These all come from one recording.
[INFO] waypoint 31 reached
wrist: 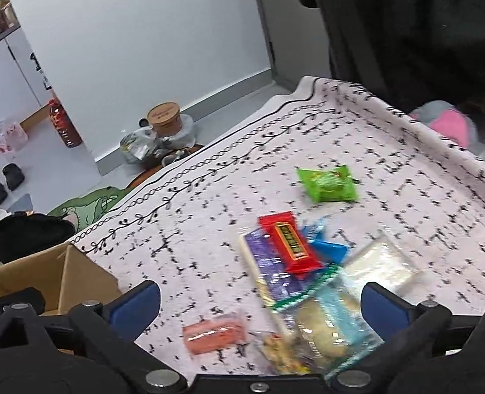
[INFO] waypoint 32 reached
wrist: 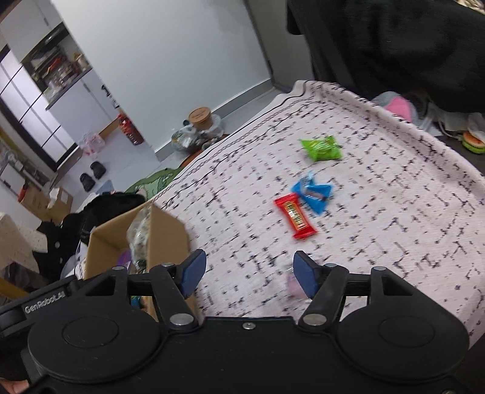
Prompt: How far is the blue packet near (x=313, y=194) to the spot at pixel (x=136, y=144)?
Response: ~1637 mm

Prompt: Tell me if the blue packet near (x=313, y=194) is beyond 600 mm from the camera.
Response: No.

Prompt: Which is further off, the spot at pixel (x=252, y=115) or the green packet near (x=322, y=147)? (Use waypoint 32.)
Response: The spot at pixel (x=252, y=115), it's more distant.

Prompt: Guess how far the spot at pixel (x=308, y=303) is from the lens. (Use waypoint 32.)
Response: About 238 mm from the camera.

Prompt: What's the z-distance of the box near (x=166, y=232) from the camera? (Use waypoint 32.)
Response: Depth: 290 mm.

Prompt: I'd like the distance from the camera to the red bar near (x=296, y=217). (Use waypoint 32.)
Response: 292 mm.

